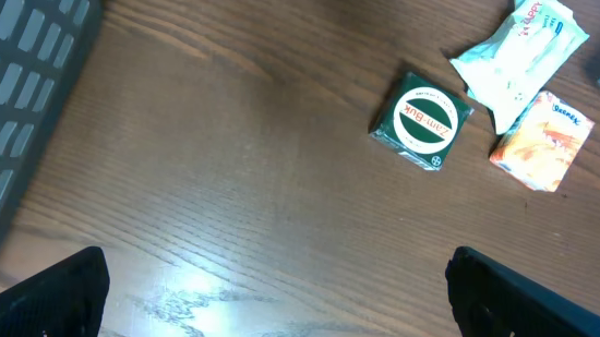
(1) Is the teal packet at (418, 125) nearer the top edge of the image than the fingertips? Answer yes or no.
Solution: Yes
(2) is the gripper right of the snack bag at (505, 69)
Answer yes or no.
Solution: No
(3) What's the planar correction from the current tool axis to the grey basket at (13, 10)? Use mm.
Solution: 145 mm left; 53 mm up
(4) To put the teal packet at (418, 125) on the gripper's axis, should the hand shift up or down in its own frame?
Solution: Down
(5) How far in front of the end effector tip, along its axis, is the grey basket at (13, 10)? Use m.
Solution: 0.137 m
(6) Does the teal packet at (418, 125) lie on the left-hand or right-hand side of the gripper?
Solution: Right
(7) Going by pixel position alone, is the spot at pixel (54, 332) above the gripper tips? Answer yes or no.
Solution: No
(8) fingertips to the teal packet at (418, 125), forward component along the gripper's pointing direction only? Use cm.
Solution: 20.2 cm
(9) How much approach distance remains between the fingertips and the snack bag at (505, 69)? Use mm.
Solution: 229 mm
